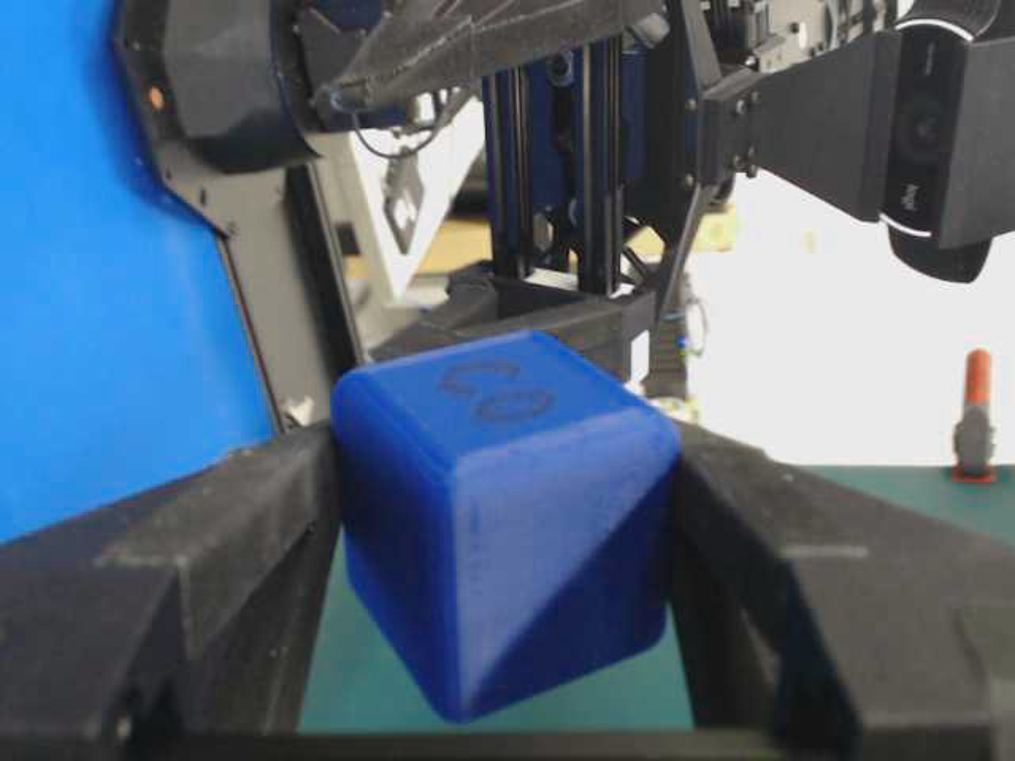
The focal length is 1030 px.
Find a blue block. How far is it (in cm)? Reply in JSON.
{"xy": [505, 471], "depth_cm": 12.9}
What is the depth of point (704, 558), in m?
0.122
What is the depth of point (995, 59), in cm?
27.1
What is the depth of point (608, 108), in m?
0.298
